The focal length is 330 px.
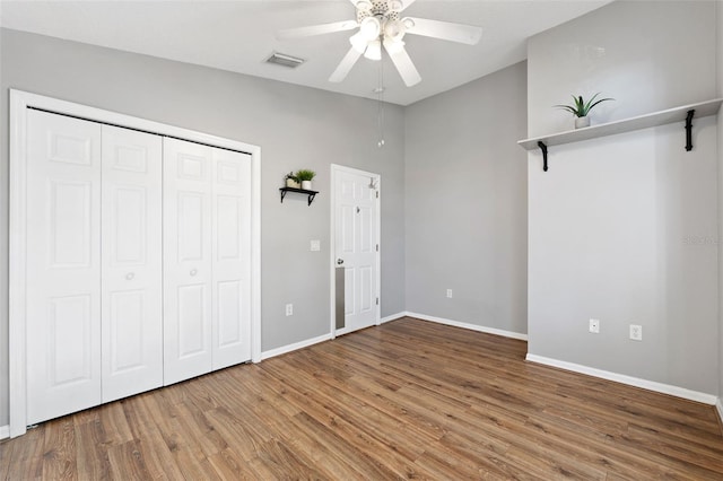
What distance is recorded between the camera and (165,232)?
9.10 feet

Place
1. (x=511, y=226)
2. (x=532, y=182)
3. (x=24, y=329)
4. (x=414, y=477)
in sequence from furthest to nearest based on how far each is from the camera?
(x=511, y=226)
(x=532, y=182)
(x=24, y=329)
(x=414, y=477)

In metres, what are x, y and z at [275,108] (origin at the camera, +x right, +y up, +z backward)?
(-0.91, 1.38, -3.48)

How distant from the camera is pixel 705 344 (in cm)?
238

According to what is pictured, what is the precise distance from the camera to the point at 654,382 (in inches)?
101

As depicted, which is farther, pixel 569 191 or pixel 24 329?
pixel 569 191

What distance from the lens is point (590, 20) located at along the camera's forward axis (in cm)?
281

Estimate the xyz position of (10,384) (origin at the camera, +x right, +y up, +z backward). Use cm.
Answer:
(-223, -92, -211)

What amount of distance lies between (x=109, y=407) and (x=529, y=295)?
365 centimetres

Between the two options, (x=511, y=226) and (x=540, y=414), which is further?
(x=511, y=226)

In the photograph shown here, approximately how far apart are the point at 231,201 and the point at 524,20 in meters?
3.04

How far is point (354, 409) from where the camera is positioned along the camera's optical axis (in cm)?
239

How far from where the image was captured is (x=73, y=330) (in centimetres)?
236

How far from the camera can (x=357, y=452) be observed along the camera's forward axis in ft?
6.31

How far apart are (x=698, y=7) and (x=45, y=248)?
488 centimetres

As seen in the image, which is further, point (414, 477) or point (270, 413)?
point (270, 413)

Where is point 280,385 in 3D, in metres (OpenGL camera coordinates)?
(-0.68, -1.22, -2.78)

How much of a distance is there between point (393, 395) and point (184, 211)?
2328 millimetres

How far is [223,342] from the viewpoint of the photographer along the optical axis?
3137 millimetres

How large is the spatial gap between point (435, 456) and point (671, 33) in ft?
11.2

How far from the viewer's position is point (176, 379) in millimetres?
2834

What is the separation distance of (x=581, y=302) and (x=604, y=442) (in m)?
1.26

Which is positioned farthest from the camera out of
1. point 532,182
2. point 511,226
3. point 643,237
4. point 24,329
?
point 511,226
